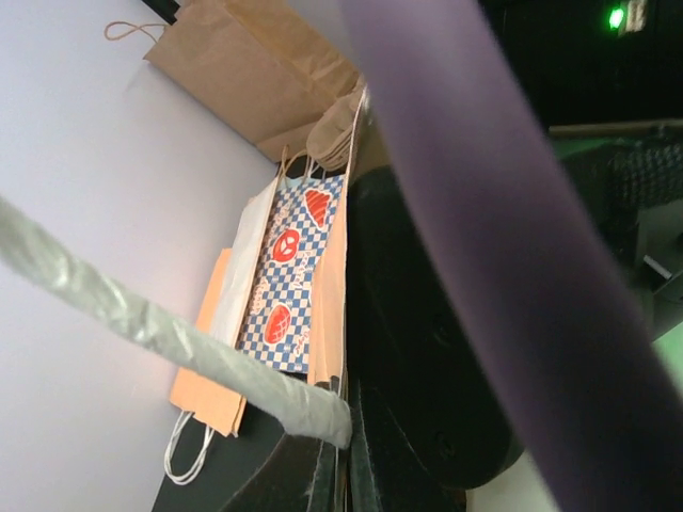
### Out of point x=562, y=77 and point x=305, y=473, which is closer in?
point x=305, y=473

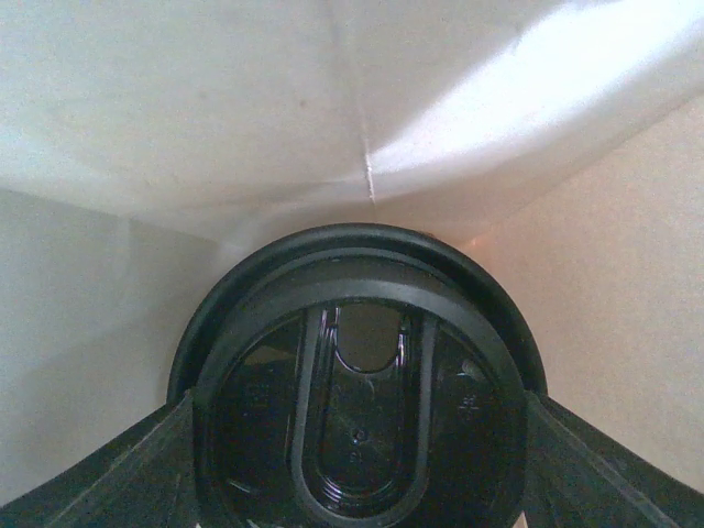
### Out of point x=136, y=427 and point x=262, y=252, which is closer in?
point x=136, y=427

